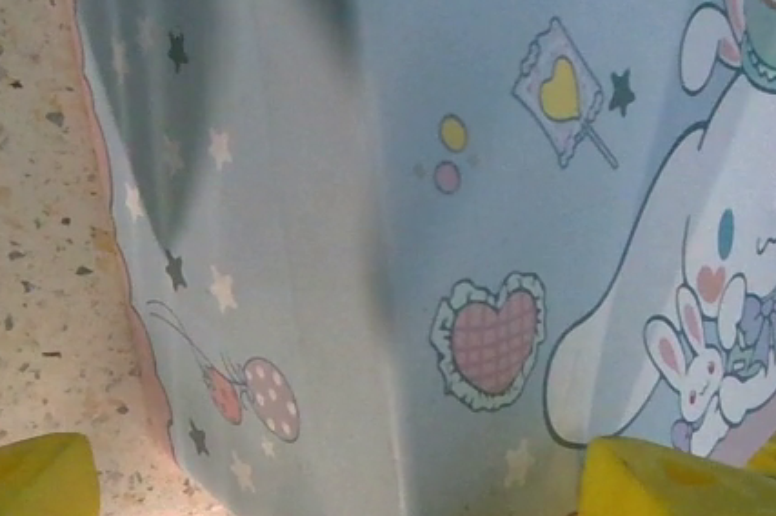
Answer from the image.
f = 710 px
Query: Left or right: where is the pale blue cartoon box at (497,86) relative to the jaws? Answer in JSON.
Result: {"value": "right"}
